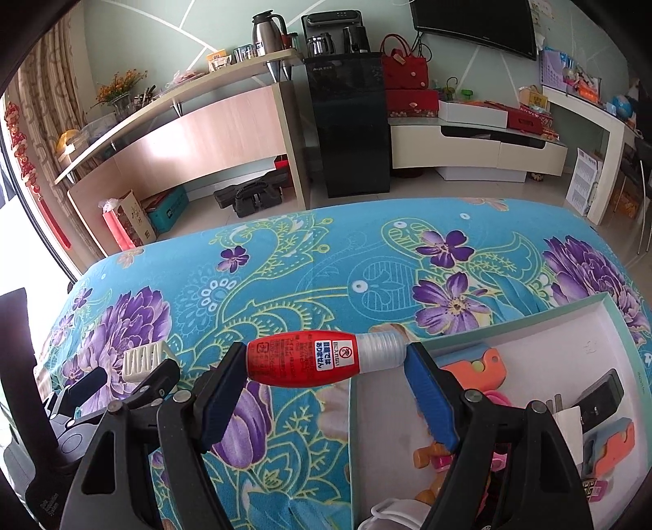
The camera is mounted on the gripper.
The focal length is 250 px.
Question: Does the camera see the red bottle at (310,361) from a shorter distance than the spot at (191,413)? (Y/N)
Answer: N.

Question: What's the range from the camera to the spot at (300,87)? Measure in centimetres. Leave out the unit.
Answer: 101.9

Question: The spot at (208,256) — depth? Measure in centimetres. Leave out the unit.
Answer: 30.6

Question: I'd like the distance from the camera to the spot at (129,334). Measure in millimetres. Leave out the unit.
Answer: 241

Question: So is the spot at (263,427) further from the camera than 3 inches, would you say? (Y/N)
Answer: Y.

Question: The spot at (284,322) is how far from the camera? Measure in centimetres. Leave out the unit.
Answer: 22.5

